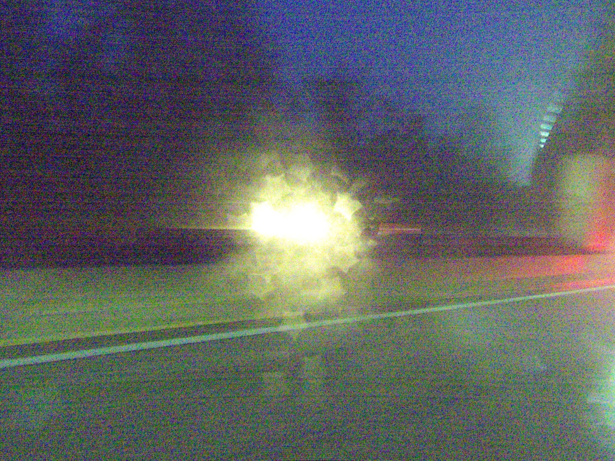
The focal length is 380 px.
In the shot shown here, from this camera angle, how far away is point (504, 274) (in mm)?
10458

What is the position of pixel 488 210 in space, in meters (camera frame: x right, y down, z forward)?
(24.19, -2.54, 49.77)

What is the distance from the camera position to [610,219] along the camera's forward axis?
1557 centimetres

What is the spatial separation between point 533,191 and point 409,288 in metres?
40.1

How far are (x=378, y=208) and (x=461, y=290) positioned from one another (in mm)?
10039

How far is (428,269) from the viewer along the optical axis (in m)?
9.00

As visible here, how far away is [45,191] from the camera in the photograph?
108ft

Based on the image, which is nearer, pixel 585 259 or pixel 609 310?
pixel 609 310

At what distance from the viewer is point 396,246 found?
9.69m

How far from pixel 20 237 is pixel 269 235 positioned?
15.7ft

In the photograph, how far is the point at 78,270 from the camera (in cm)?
546

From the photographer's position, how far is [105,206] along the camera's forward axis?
3129 centimetres

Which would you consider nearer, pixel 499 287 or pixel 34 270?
pixel 34 270

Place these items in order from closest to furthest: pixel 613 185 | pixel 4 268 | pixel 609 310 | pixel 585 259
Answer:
1. pixel 4 268
2. pixel 609 310
3. pixel 585 259
4. pixel 613 185

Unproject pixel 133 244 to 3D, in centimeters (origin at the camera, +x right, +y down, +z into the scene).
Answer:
(-353, 28, 783)

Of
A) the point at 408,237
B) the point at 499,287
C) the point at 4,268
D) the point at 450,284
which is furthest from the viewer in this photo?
the point at 408,237

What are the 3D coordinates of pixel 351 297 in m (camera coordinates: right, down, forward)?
(0.89, 1.32, 7.63)

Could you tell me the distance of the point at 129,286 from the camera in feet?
18.8

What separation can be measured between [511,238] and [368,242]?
6.98 metres

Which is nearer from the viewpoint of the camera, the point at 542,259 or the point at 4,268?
the point at 4,268

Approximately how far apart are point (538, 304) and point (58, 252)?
9.33 metres

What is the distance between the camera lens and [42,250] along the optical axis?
671 centimetres

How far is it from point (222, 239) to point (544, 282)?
9.54m
